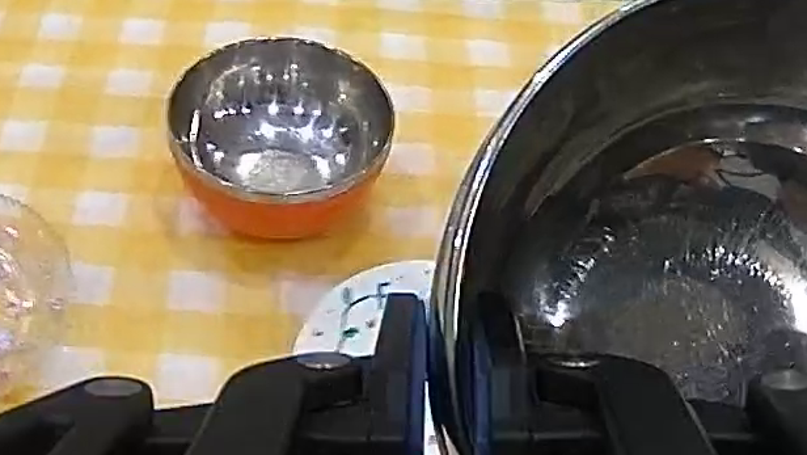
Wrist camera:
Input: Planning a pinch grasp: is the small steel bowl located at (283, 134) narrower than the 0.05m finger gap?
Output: No
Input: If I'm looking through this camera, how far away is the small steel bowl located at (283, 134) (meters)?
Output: 0.564m
